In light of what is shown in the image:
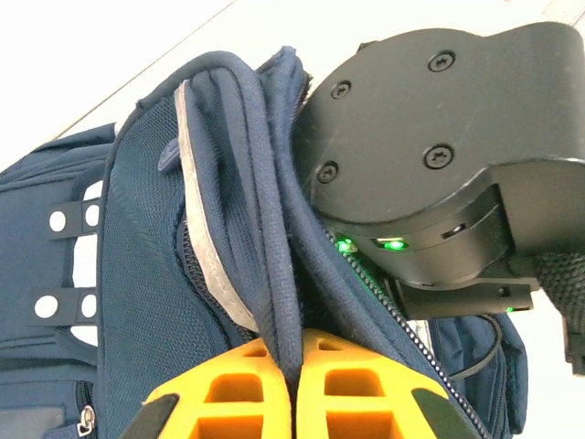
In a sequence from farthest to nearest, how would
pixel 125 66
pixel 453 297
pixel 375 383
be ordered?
pixel 125 66 → pixel 453 297 → pixel 375 383

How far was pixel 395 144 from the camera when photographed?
8.4 centimetres

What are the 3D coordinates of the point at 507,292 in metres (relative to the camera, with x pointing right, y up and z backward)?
(0.083, -0.028, -0.133)

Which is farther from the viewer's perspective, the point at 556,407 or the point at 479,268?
the point at 556,407

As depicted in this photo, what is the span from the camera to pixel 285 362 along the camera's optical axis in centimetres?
7.2

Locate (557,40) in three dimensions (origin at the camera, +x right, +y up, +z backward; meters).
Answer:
(0.055, 0.036, -0.072)

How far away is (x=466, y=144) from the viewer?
0.074 metres

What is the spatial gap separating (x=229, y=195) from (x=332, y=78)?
0.047m

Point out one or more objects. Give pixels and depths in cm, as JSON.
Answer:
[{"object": "pale-toothed zipper", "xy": [393, 315], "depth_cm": 8.6}]

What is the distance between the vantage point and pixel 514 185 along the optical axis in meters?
0.072

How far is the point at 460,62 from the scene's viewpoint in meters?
0.083

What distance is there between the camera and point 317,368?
0.071 meters

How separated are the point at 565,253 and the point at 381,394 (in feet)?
0.214

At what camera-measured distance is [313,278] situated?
8.2 cm

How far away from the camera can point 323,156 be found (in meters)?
0.095

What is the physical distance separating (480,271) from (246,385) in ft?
0.240

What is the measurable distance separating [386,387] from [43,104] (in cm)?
53.3

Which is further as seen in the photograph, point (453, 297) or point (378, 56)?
point (453, 297)
